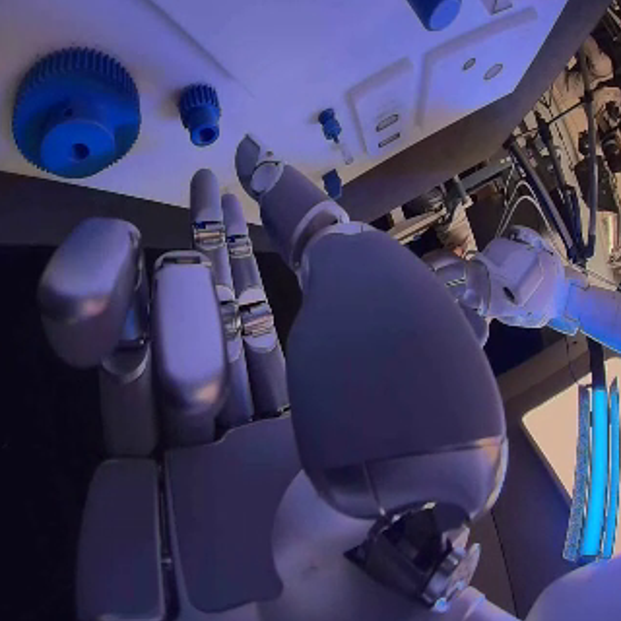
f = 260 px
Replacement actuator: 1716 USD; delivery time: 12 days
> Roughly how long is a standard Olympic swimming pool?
An Olympic swimming pool is 50 metres long.
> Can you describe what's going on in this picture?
A metallic grey robotic hand is held close to a white board fitted with blue plastic parts. Another robotic hand or arm is visible on the right, and there are cables and clutter in the background. The whole scene has a bluish-purple tint.
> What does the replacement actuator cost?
1716 USD
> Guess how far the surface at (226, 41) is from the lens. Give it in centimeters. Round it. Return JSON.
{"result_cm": 9}
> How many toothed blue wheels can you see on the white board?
There are two toothed blue wheels on the board.
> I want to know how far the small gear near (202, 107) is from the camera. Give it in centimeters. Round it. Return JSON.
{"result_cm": 11}
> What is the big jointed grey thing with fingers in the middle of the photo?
A robotic hand
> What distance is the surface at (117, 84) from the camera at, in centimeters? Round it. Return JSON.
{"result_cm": 7}
